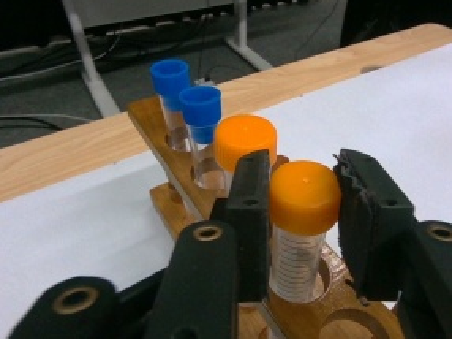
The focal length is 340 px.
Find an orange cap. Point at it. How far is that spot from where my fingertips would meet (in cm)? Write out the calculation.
Where the fingertips would meet: at (301, 191), depth ~ 11.4 cm
Orange cap: at (305, 194), depth ~ 8.8 cm
Forward = object depth - fingertip depth = 8.8 - 11.4 = -2.6 cm
Right of the fingertips ~ -0.1 cm
Down from the fingertips ~ -0.1 cm
Straight-line distance = sqrt(forward**2 + right**2 + down**2) = sqrt((-2.6)**2 + (-0.1)**2 + (-0.1)**2) = 2.6 cm
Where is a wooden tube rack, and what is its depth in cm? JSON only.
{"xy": [334, 327], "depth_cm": 11.3}
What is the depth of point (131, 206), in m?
0.250
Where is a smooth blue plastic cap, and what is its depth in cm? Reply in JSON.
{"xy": [198, 97], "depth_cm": 14.0}
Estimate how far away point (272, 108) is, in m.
0.354
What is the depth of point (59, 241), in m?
0.226
